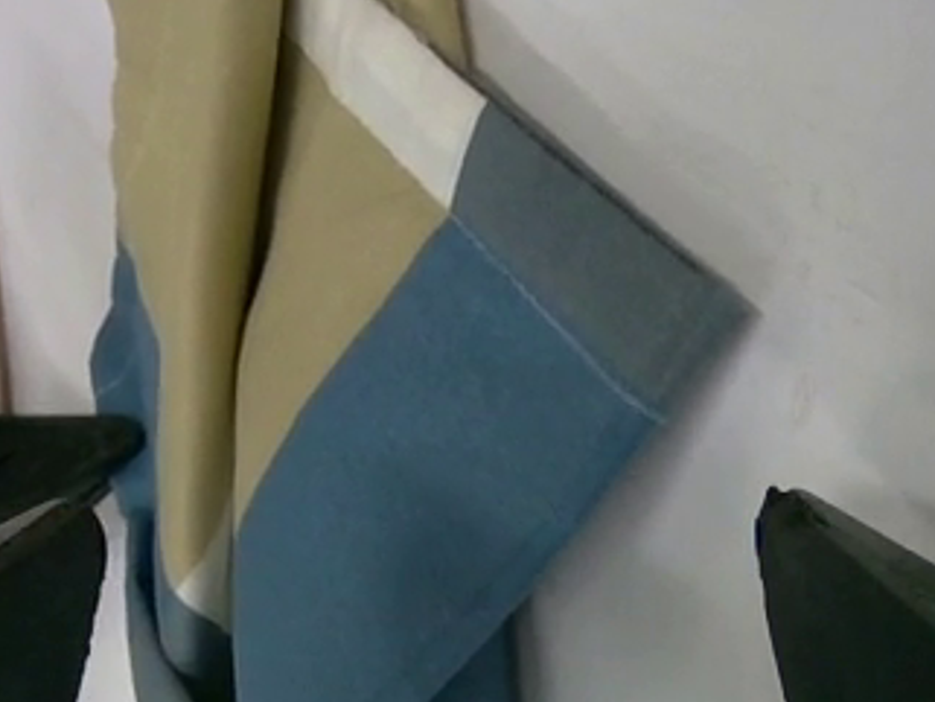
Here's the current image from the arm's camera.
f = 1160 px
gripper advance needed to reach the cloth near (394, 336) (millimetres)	60
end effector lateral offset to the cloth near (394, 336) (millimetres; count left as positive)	8
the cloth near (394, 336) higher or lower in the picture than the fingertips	higher
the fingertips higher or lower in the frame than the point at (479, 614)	higher
